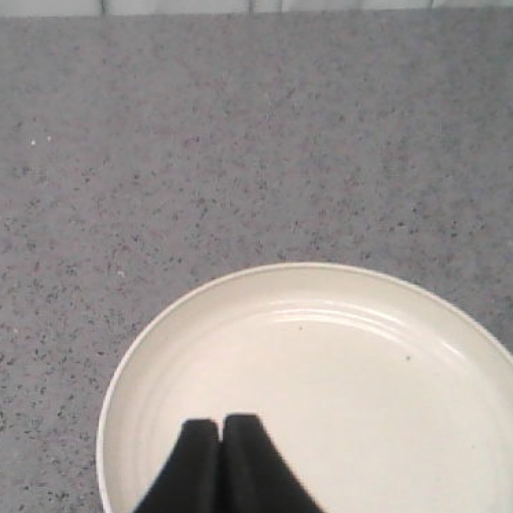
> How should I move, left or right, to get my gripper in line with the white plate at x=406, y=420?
In this image, the white plate at x=406, y=420 sits on the gripper's right.
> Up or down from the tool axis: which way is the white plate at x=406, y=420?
In the gripper's own frame, the vertical direction toward the white plate at x=406, y=420 is down.
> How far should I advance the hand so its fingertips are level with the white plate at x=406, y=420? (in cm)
The remaining forward travel before the fingers are even with the white plate at x=406, y=420 is 17.6 cm.
